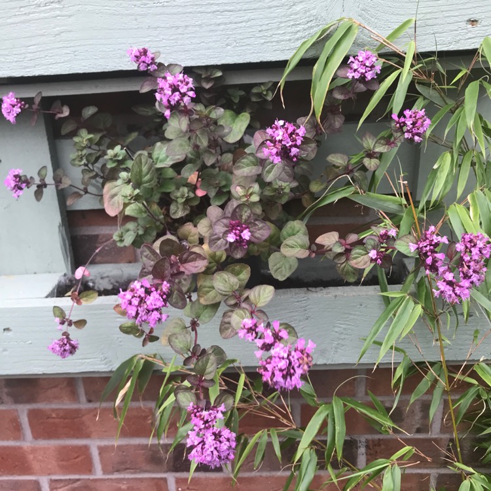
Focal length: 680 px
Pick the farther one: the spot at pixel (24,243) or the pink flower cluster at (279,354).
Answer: the spot at pixel (24,243)
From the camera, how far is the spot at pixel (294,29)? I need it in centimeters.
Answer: approximately 93.9 cm
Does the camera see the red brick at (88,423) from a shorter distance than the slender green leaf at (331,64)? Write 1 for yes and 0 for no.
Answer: 0
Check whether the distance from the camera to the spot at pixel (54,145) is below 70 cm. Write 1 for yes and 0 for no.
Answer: 0
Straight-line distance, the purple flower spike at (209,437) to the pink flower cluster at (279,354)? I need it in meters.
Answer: approximately 0.150 m
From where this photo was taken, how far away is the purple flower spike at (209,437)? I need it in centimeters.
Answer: approximately 83.4 cm
